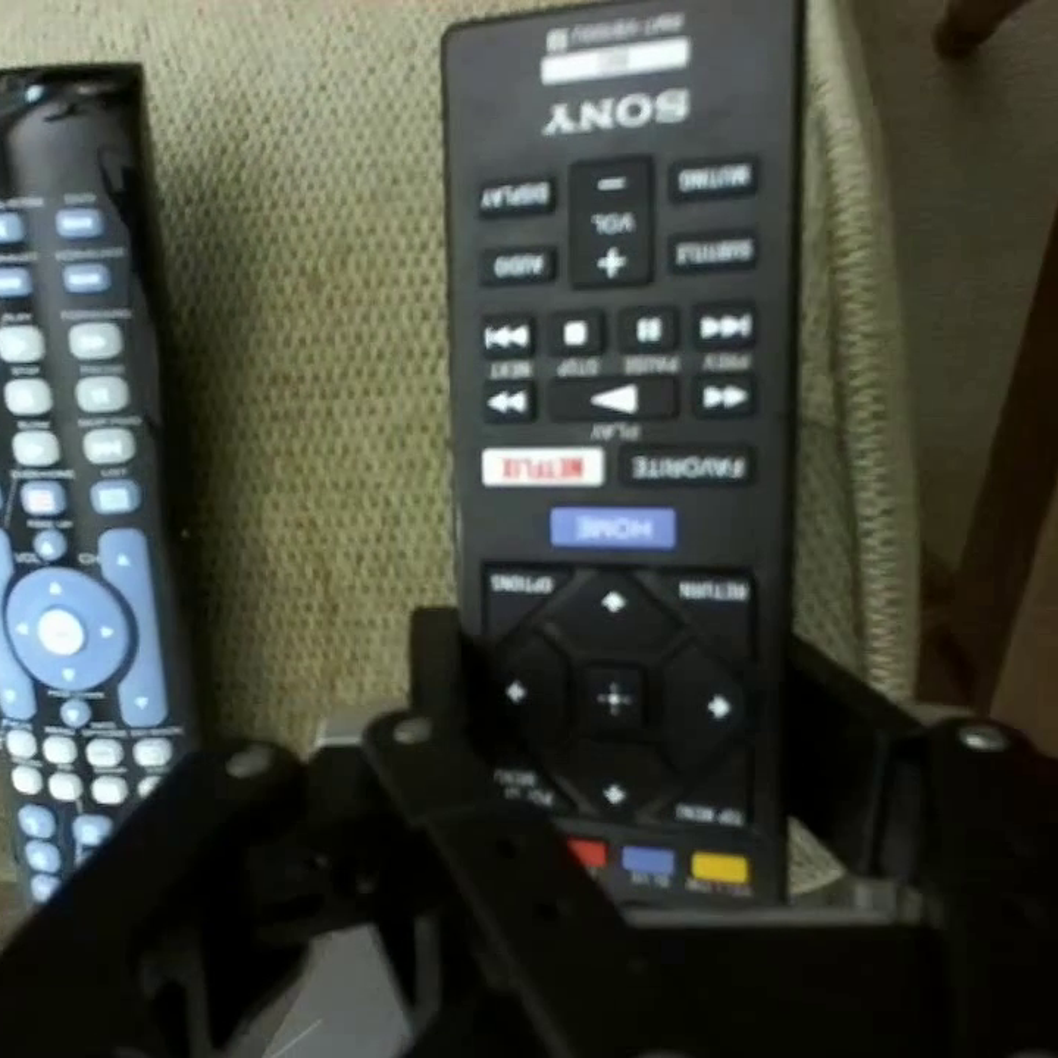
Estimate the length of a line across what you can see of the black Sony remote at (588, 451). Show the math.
Actual size ≈ 4.3 cm
Edges: (453, 449), (794, 455)
Apparent size = √((794 - 453)² + (455 - 449)²) = 341 px
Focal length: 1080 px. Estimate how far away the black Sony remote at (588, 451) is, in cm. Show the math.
Depth = focal length × actual size / apparent size = 1080 × 4.3 / 341 = 13.6 cm
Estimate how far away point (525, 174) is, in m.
0.133
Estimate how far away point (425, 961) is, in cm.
10.8
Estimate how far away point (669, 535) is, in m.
0.136
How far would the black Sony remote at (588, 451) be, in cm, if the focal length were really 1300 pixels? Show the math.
Depth = focal length × actual size / apparent size = 1300 × 4.3 / 341 = 16.4 cm
